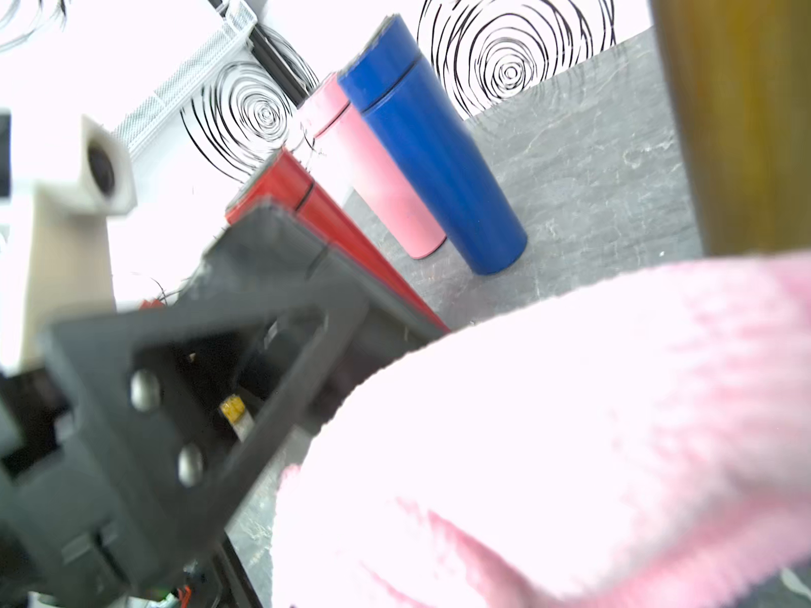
Operator: Work out how far the dark cylinder at (391, 85) is from the camera's viewpoint.
Robot: The depth is 24.5 centimeters.
Operator: Jaw opening for the dark cylinder at (391, 85)?
Robot: 5.9 centimeters or so.
Operator: How long is the dark cylinder at (391, 85) from one end to the other?
Robot: It's 21.4 centimeters long.
